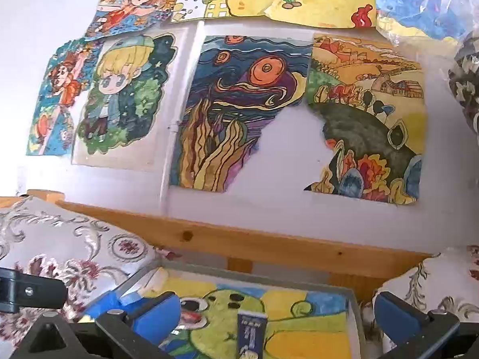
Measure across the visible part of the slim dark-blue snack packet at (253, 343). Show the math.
Physical size: about 3.4 cm
Edge pixels: (237, 342), (264, 345)
Size in the image = sqrt((264 - 237)^2 + (345 - 342)^2) = 27 px
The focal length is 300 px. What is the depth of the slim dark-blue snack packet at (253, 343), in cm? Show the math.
Distance from the camera = focal length * physical size / size in the image = 300 * 3.4 / 27 = 37.8 cm
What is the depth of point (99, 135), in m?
0.631
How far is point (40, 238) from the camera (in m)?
0.377
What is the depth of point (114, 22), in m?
0.618
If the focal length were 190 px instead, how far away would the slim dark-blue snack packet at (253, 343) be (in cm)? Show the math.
Distance from the camera = focal length * physical size / size in the image = 190 * 3.4 / 27 = 23.9 cm
